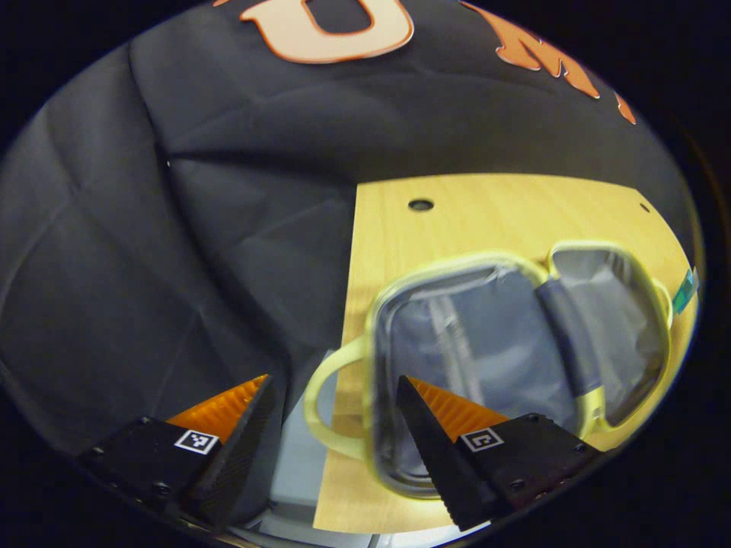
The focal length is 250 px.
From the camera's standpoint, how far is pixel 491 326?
18.5 centimetres

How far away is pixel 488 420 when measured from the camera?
84 millimetres

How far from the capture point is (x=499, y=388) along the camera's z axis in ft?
0.492

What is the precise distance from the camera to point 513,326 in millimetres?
180
